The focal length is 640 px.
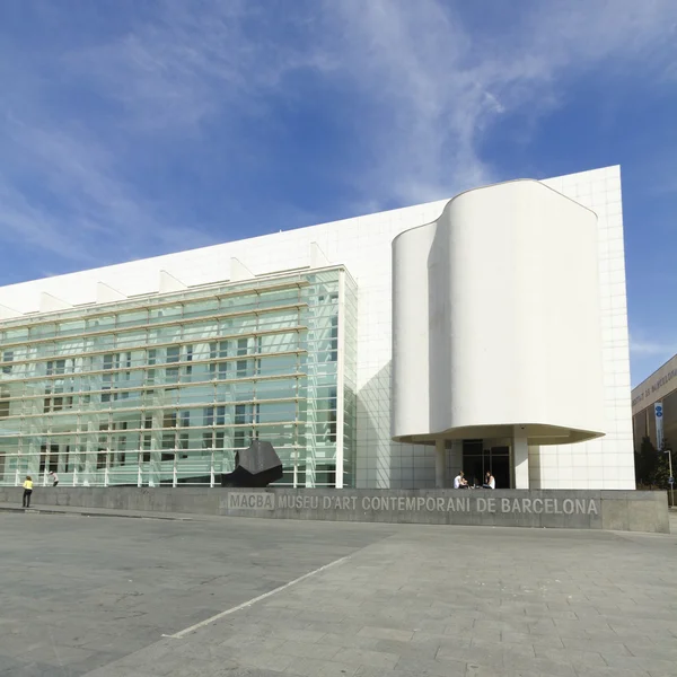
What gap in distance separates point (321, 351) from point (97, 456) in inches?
633

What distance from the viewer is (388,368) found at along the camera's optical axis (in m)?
36.4

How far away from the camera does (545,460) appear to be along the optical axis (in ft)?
105

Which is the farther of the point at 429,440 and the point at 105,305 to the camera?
the point at 105,305

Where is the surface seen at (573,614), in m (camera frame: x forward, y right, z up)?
(7.50, 2.76, -3.23)

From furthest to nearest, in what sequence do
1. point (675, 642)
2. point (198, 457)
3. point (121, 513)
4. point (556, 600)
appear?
1. point (198, 457)
2. point (121, 513)
3. point (556, 600)
4. point (675, 642)

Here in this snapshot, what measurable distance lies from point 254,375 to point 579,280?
18055 mm

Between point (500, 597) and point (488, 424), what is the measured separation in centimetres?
1570

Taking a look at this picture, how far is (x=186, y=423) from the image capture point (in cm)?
3675

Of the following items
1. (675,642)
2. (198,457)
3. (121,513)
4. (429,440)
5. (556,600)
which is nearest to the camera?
(675,642)

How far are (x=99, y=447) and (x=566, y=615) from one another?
36.5m

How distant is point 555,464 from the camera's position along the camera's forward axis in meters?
31.9

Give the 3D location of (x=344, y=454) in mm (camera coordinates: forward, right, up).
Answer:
(34469, 334, -6229)

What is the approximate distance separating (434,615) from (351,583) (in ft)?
7.43

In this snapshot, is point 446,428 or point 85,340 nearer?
point 446,428

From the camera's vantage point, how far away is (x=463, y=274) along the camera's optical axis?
83.4 feet

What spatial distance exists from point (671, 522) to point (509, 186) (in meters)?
15.9

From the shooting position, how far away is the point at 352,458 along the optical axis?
36.1 m

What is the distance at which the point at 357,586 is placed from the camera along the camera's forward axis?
9195 mm

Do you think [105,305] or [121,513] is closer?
[121,513]

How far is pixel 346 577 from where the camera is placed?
1000 centimetres

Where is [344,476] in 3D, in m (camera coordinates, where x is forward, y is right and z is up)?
(34.78, 0.34, -7.51)

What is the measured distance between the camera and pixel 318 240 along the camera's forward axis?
4025cm
